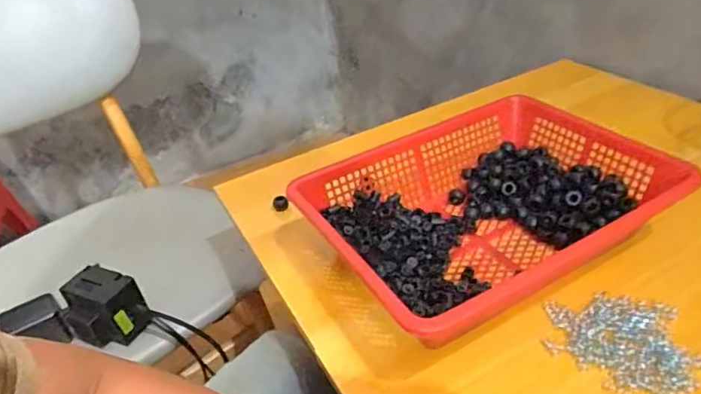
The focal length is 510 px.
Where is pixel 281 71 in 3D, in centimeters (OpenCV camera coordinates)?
(-22.6, -40.7, 167.3)

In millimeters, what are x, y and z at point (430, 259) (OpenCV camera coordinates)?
(72, 56, 457)

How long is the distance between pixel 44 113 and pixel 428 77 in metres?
0.91

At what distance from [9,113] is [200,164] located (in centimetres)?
75.5

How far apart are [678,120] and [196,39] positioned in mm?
1174

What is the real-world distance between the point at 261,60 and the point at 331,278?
1.33m

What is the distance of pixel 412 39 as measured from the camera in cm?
134.5

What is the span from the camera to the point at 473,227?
503 millimetres

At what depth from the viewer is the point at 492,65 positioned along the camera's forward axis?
1206 mm

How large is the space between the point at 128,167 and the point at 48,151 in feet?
0.68

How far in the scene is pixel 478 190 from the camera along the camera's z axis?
20.87 inches

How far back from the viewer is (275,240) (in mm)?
535

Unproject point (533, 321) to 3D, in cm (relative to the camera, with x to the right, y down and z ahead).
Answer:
(14.6, 9.9, 40.4)

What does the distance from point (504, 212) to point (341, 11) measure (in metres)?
1.13

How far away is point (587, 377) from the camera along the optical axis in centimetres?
35.8

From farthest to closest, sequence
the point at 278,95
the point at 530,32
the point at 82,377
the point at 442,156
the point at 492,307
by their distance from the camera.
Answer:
the point at 278,95
the point at 530,32
the point at 442,156
the point at 492,307
the point at 82,377

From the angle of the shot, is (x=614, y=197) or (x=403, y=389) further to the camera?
(x=614, y=197)

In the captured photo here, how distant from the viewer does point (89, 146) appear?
1425mm

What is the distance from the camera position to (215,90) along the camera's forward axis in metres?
1.49

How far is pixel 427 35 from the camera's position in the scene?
1.30 m

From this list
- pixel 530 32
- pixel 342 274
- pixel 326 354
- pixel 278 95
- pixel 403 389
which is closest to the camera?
pixel 403 389

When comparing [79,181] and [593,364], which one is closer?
[593,364]

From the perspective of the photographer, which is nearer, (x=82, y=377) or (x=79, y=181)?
(x=82, y=377)
